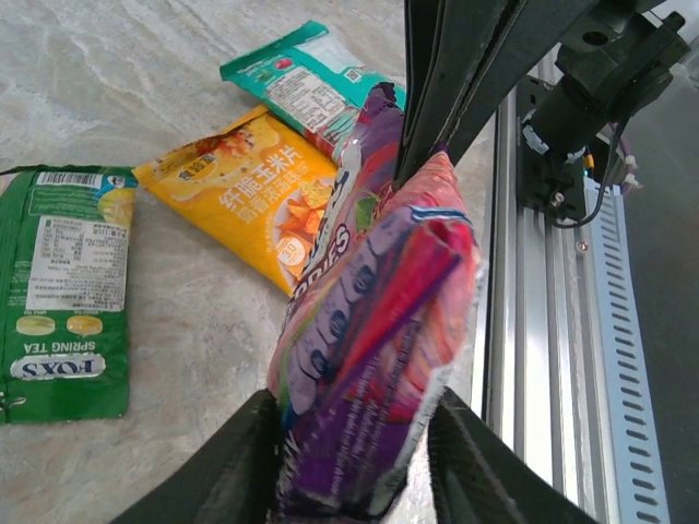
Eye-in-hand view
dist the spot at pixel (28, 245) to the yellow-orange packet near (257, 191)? Just about 14 cm.
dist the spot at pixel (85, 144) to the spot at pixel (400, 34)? Just about 36 cm.
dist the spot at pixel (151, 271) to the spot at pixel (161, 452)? Just about 12 cm.
